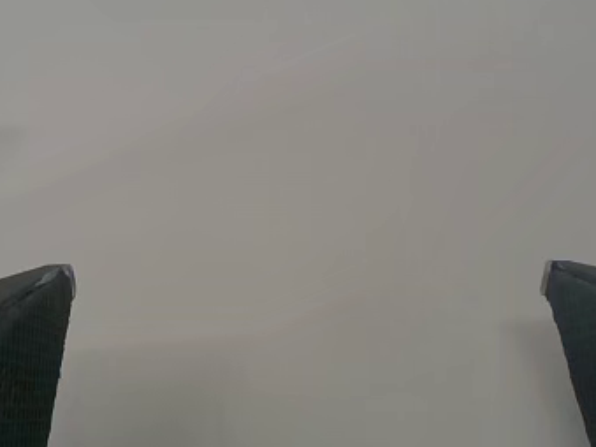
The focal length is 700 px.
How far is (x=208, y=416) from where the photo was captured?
11.2 cm

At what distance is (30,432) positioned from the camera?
81mm

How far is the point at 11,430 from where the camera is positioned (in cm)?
7.4

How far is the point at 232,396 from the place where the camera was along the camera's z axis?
115mm

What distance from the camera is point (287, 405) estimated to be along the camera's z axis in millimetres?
114

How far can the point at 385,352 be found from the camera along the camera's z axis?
0.12 metres

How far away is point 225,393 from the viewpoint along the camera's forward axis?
11.5 centimetres

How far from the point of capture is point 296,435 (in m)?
0.11

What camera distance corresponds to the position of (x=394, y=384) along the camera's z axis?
115 millimetres
